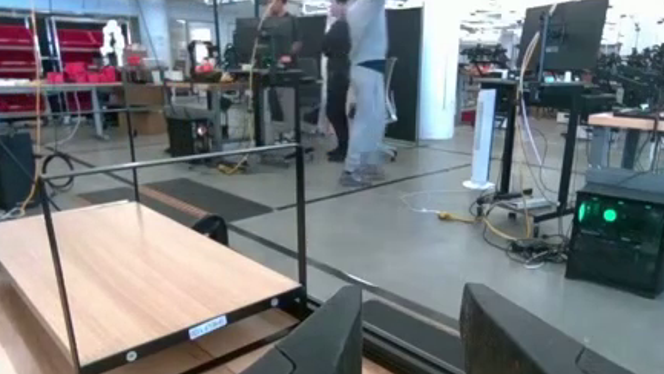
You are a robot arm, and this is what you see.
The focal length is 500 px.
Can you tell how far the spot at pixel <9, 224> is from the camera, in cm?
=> The depth is 64.2 cm.
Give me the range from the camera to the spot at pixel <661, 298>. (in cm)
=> I'd estimate 232.9 cm.
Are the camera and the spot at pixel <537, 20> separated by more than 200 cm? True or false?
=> true
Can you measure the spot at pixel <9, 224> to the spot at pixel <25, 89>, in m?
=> Roughly 4.630 m.
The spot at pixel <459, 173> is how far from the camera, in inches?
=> The spot at pixel <459, 173> sits about 185.7 in away.
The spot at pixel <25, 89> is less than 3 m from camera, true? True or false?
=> false
